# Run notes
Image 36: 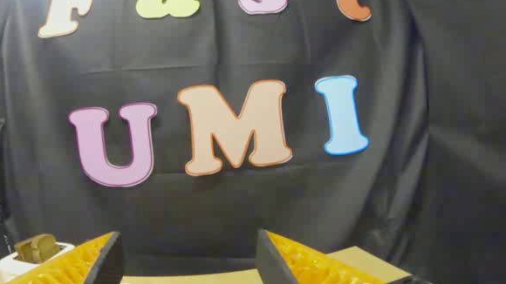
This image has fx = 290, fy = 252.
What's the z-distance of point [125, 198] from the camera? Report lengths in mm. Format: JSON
{"estimate_mm": 795}
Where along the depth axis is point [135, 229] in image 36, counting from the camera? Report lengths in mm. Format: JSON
{"estimate_mm": 797}
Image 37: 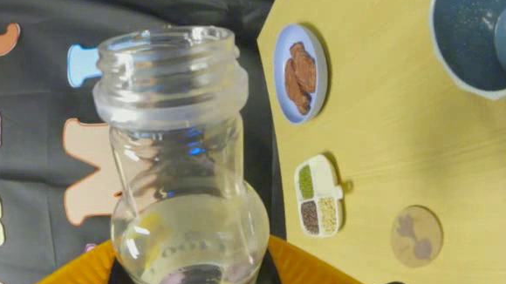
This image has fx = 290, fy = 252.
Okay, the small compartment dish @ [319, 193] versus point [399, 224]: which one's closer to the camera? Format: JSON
{"estimate": "point [399, 224]"}
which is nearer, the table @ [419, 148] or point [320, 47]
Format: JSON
{"estimate": "table @ [419, 148]"}
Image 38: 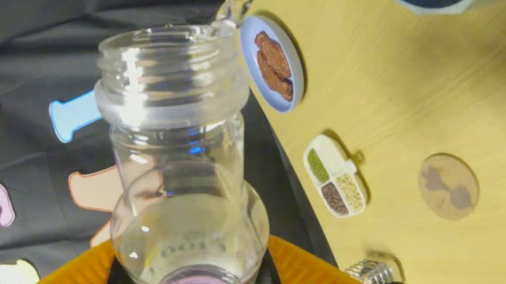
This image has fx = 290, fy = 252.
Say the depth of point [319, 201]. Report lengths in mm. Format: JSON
{"estimate_mm": 581}
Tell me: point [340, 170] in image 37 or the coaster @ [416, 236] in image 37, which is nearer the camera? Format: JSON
{"estimate": "coaster @ [416, 236] in image 37"}
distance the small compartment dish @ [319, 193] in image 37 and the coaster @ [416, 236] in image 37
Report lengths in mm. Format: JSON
{"estimate_mm": 222}
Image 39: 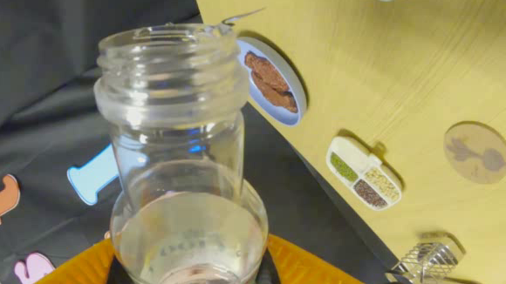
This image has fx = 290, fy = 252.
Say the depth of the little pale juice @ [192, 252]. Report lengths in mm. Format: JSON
{"estimate_mm": 99}
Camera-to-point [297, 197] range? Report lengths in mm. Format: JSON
{"estimate_mm": 779}
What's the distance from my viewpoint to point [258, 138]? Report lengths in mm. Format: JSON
{"estimate_mm": 845}
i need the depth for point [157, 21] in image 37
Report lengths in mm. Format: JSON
{"estimate_mm": 920}
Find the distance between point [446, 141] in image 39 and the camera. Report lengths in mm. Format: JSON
{"estimate_mm": 273}
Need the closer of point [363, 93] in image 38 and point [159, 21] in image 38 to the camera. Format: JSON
{"estimate": "point [363, 93] in image 38"}
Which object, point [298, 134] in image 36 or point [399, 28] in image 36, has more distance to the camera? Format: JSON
{"estimate": "point [399, 28] in image 36"}
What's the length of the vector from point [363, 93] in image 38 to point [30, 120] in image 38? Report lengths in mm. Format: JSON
{"estimate_mm": 1085}
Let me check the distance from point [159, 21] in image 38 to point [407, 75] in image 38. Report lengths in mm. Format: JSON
{"estimate_mm": 990}
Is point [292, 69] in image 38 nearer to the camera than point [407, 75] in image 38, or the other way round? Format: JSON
{"estimate": "point [407, 75] in image 38"}
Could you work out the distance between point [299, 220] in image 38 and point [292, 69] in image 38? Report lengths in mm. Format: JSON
{"estimate_mm": 510}
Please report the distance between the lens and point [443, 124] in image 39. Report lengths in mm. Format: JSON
{"estimate_mm": 267}
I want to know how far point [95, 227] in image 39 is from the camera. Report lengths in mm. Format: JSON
{"estimate_mm": 808}
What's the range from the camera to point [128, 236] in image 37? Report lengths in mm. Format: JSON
{"estimate_mm": 98}
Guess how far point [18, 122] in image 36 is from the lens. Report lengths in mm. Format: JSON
{"estimate_mm": 706}
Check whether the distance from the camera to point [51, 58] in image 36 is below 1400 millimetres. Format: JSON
{"estimate": true}
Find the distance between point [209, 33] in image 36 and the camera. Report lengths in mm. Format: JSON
{"estimate_mm": 898}
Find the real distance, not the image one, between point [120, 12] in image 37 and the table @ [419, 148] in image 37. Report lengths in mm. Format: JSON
{"estimate_mm": 1087}
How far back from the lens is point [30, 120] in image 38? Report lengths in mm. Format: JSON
{"estimate_mm": 833}
